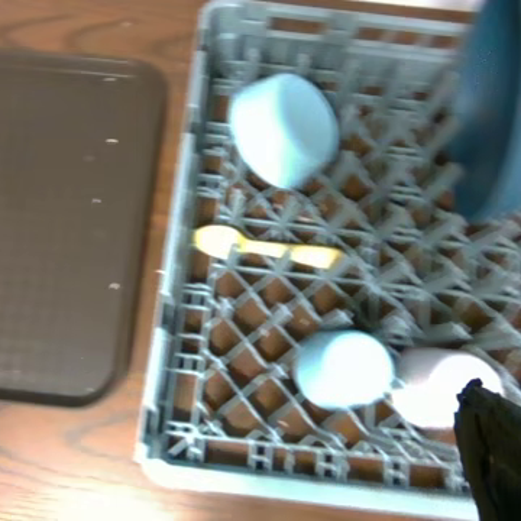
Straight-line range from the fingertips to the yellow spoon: 41.4 cm.
